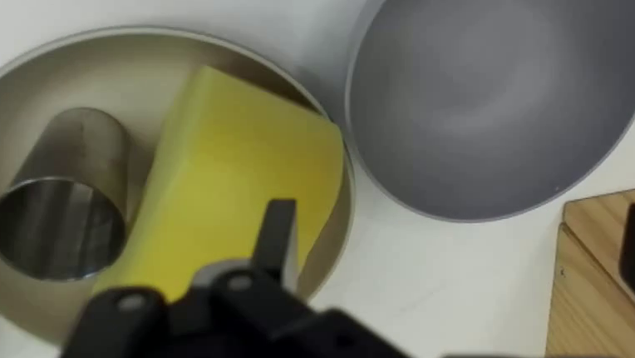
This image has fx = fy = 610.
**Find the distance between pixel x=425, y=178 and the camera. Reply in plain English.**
Estimated at 14.5 inches.

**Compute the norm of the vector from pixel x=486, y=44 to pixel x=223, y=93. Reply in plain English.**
Roughly 7.2 inches in a straight line.

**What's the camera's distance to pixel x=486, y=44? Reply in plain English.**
About 14.6 inches from the camera.

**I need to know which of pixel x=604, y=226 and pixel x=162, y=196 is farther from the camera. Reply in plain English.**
Pixel x=604, y=226 is further away.

